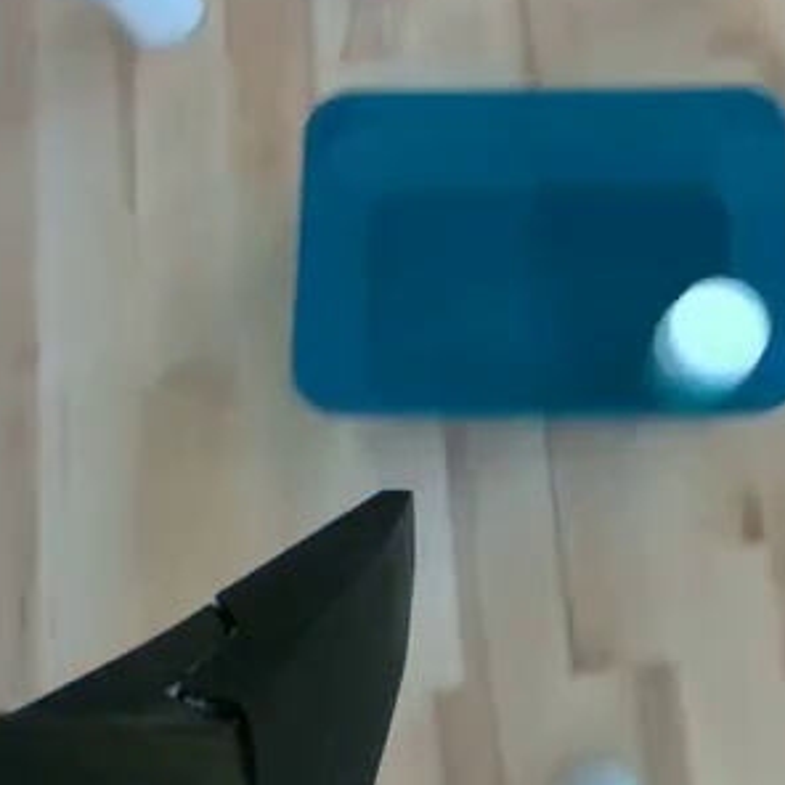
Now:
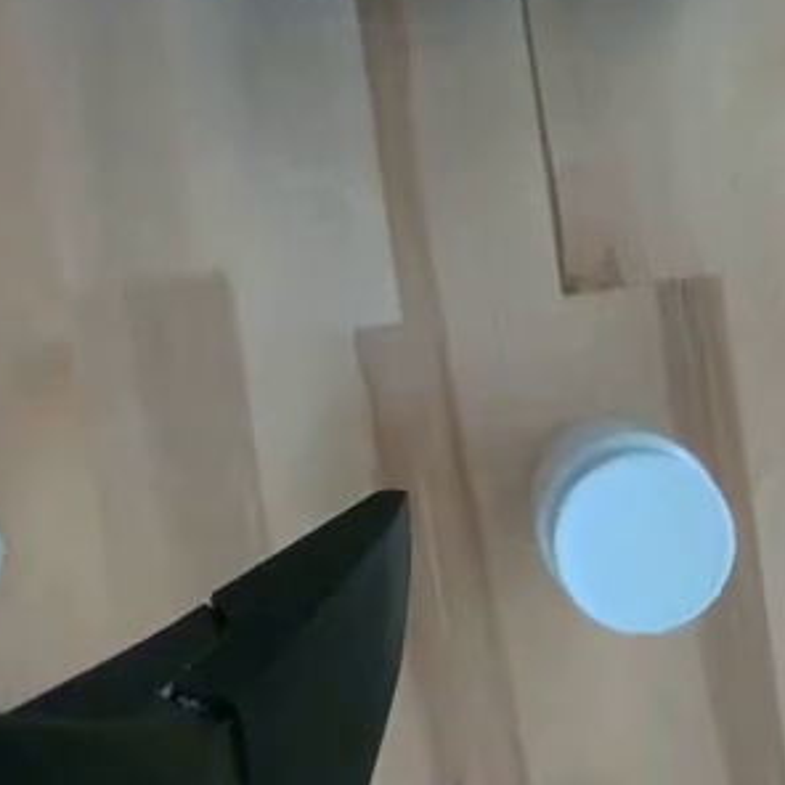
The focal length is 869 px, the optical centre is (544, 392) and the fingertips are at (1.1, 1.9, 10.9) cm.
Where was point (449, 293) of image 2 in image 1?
[497, 669]
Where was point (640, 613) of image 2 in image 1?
out of view
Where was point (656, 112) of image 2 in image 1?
[636, 549]
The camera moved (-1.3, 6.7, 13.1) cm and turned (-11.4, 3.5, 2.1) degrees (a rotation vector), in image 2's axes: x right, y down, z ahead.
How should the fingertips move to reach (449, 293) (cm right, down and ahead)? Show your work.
Same point in image 1: (497, 669)
Lens distortion: small
Corrected for the turn = (497, 669) rotated by (11.4, -3.5, -2.1) degrees = (453, 491)
Shift in y = 491 - 293 = 198 px
Pixels from centre = 491 - 392 = 99 px
Depth = (focal length × move down - pixels from centre × move ahead) / shift = (869 × 6.7 - 99 × 13.1) / 198 = (5822.3 - 1296.9) / 198 = 4525.4 / 198 = 22.9 cm
Right of the camera = (x - centre x) × depth / focal length = (449 - 544) × 22.9 / 869 = -2.5 cm
Down from the camera = (y - centre y) × depth / focal length = (293 - 392) × 22.9 / 869 = -2.6 cm
Offset = (right, down, depth) - fingertips = (-2.5, -2.6, 22.9) - (1.1, 1.9, 10.9) = (-3.6, -4.5, 12.0) cm
Between the fingers? no
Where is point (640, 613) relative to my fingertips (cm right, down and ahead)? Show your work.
Same point in image 1: out of view, so can't triangulate
Depth ≈ 16.2 cm
Right of the camera = (x - centre x) × depth / focal length = (640 - 544) × 16.2 / 869 = 1.8 cm
Down from the camera = (y - centre y) × depth / focal length = (613 - 392) × 16.2 / 869 = 4.1 cm
Offset = (right, down, depth) - fingertips = (1.8, 4.1, 16.2) - (1.1, 1.9, 10.9) = (0.7, 2.2, 5.3) cm
Between the fingers? no
